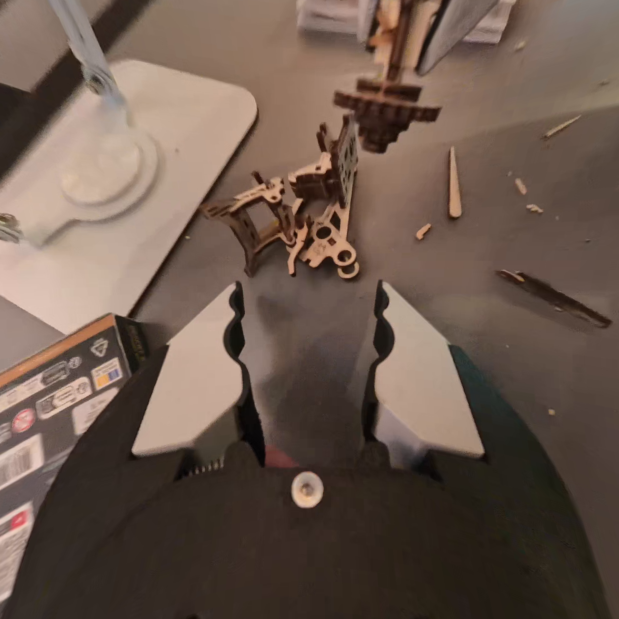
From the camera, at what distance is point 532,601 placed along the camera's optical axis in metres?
0.037

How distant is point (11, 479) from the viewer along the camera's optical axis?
0.128 m

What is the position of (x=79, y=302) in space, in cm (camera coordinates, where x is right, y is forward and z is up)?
(-15.6, 17.6, 0.5)

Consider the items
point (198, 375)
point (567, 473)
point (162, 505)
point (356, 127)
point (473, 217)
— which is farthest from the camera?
point (356, 127)

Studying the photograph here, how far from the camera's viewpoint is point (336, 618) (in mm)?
36

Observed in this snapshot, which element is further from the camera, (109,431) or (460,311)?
(460,311)

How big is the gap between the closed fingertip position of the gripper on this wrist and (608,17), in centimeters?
29.9

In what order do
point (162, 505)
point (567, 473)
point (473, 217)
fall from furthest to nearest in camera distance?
point (473, 217) > point (567, 473) > point (162, 505)

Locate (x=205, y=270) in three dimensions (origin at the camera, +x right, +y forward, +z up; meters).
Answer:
(-0.071, 0.176, 0.027)

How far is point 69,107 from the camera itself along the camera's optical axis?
23.7 centimetres

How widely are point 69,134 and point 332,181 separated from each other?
0.243 metres

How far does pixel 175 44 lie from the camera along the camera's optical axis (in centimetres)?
24.2

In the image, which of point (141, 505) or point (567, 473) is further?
point (567, 473)

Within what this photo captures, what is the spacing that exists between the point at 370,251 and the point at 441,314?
0.186 feet

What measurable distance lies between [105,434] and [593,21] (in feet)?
1.239

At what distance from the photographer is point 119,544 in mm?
43

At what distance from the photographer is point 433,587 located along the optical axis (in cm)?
3.8

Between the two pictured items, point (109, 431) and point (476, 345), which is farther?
point (476, 345)

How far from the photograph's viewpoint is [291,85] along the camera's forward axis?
0.212 m

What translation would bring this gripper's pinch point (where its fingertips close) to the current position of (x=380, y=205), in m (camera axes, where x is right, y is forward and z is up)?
(0.047, 0.022, 0.054)

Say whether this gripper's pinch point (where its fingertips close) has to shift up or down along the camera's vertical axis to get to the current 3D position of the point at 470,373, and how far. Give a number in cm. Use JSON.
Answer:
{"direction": "down", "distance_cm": 3.5}

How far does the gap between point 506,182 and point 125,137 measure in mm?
278

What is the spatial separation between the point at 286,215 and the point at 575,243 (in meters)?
0.169

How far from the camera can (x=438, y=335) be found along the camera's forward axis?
0.094 metres

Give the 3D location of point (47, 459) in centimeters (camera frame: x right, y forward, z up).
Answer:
(-12.9, 12.8, -7.4)

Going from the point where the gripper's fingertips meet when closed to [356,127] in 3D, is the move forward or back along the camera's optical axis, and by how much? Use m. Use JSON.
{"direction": "forward", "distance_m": 0.034}

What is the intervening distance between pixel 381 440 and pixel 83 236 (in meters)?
0.238
